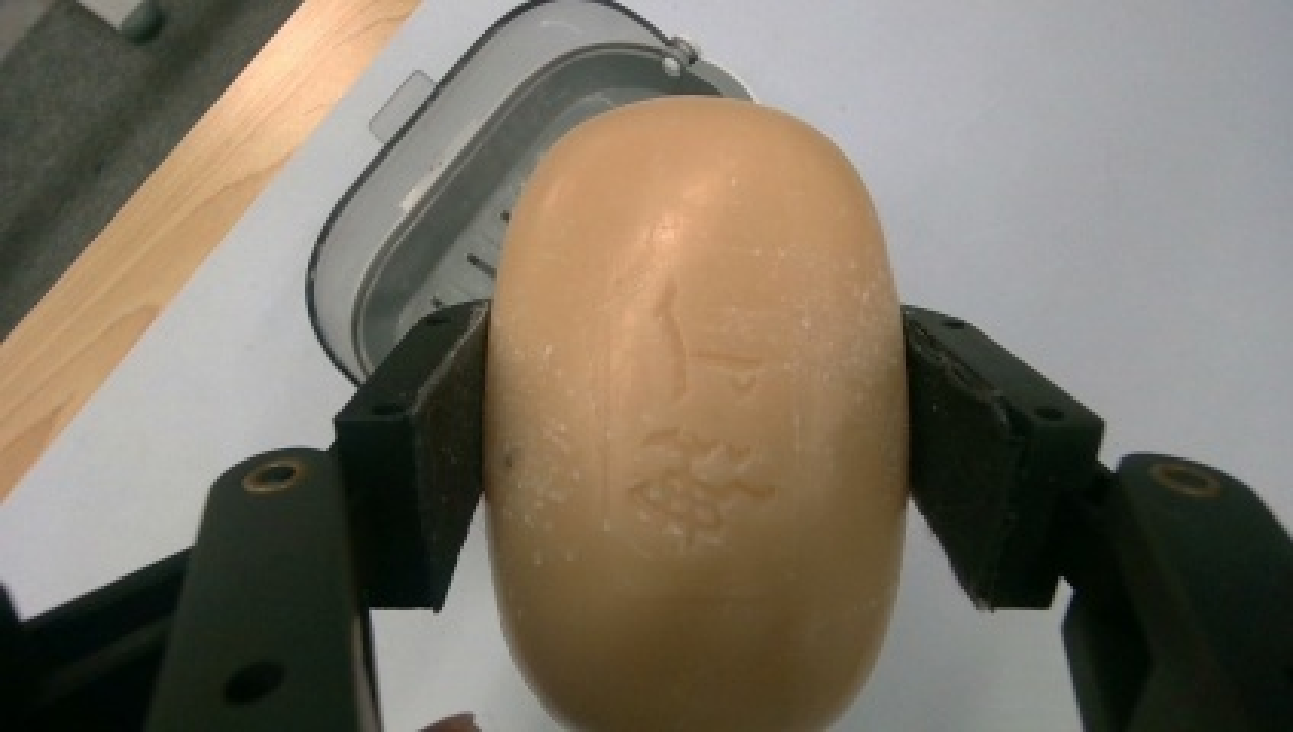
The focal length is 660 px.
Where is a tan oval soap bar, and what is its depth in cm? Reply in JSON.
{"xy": [696, 388], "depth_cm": 8.0}
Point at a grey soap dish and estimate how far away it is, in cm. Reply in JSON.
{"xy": [571, 56], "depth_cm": 17.5}
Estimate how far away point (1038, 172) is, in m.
0.215
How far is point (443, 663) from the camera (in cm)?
19.8
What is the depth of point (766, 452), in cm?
7.9
